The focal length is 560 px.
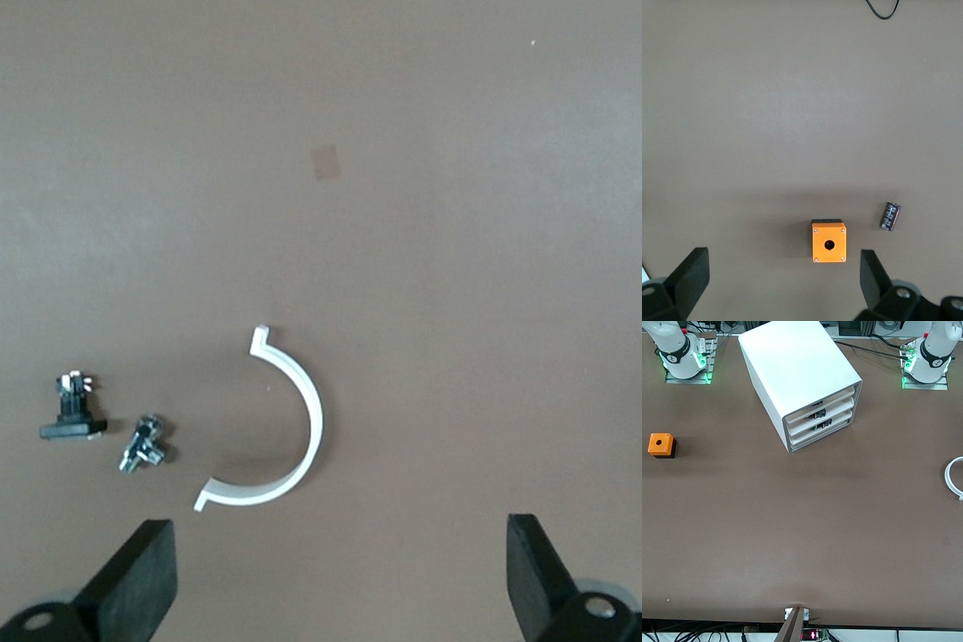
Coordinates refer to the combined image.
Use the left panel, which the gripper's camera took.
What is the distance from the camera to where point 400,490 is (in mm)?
558

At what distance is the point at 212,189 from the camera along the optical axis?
548 mm

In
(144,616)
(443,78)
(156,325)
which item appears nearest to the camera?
(144,616)

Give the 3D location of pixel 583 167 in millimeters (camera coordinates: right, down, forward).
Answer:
(240, -141, 491)

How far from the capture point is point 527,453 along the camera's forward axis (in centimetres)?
53.2

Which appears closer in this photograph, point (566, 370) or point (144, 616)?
point (144, 616)

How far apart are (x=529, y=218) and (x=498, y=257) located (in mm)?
45

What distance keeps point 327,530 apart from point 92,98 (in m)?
0.481

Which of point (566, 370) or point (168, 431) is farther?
point (168, 431)

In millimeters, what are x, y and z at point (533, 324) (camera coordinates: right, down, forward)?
(202, 3, 516)

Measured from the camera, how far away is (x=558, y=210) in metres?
0.500

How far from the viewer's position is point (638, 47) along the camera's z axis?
470mm

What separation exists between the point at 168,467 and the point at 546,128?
494 mm

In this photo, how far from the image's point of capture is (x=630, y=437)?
514 mm

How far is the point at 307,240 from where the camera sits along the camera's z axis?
21.29 inches

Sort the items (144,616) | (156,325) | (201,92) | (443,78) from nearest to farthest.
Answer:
(144,616), (443,78), (201,92), (156,325)

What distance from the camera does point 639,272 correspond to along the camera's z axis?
0.494 metres

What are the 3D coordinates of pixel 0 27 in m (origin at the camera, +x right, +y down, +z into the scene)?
(-0.300, -0.278, 0.559)

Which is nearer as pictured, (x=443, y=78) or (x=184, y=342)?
(x=443, y=78)

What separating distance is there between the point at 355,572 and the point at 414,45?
0.517 meters

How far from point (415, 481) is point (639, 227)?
323 mm

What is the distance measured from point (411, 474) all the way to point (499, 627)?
187 mm

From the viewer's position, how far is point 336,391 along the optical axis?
55.5 centimetres
